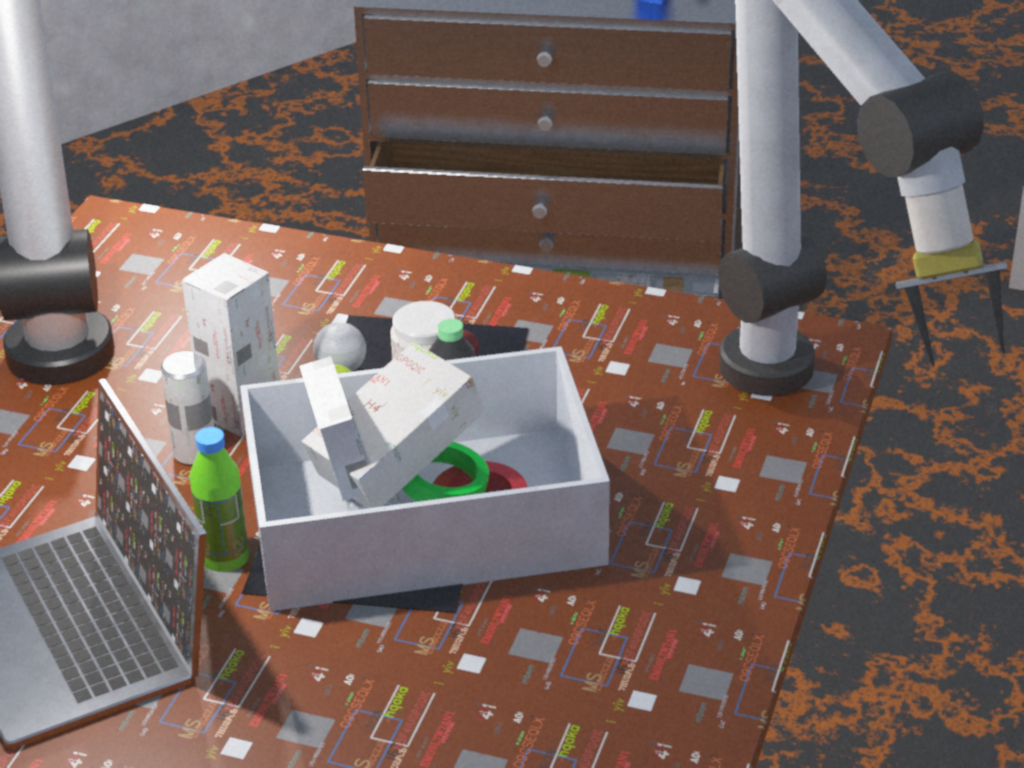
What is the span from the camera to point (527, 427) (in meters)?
2.508

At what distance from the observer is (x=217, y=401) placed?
8.257 ft

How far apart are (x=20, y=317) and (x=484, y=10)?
1.567m

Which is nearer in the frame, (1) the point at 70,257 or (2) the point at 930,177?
(2) the point at 930,177

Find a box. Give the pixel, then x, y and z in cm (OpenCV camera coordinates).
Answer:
(403, 422), at (-11.9, 4.2, 228.0)

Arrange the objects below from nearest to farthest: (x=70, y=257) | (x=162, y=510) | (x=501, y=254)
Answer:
(x=162, y=510)
(x=70, y=257)
(x=501, y=254)

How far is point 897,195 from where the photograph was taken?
4692mm

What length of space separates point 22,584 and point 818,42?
1.057 m

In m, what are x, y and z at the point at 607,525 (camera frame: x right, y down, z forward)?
(0.105, 0.156, 2.285)

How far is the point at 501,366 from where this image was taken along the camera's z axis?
2.448 meters

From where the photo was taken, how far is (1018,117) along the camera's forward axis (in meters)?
4.974

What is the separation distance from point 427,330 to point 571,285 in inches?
12.71

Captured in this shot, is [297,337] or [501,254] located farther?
[501,254]

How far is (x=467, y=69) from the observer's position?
3.964 m

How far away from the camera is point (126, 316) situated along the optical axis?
8.991 feet

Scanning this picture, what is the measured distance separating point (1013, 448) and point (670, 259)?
768mm

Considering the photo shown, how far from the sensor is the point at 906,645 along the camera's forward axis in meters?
3.502

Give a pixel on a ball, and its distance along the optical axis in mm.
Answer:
[340,345], 2576 mm

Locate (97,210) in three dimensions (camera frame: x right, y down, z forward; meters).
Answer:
(-0.593, -0.248, 2.961)
